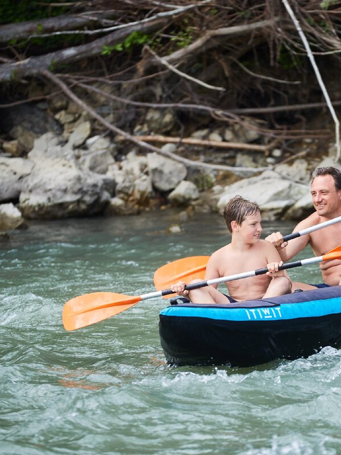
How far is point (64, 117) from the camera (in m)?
21.922
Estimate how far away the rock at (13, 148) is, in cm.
2140.6
